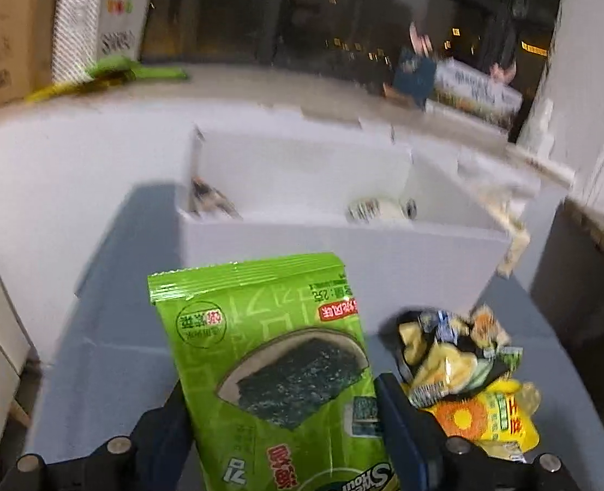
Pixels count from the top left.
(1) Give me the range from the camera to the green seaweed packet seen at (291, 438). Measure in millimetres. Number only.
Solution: 89
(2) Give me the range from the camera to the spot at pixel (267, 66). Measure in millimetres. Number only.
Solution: 865
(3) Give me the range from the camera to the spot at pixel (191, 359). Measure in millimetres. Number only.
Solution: 92
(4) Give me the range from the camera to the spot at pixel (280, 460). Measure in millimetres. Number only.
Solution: 86
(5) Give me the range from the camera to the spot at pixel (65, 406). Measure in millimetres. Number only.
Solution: 177
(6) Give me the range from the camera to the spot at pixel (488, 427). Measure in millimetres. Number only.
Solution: 204
